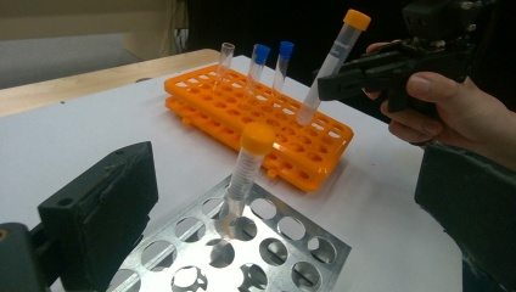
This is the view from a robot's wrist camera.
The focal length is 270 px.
Tell me which of the tube at (x=357, y=21) and the orange rack at (x=213, y=106) sits nearer to the lens.

the tube

Ignore everything else; how wide is the orange cap at (x=258, y=135)?

21mm

How far away does the orange cap at (x=258, y=135) sit from the point where this was shot?

161mm

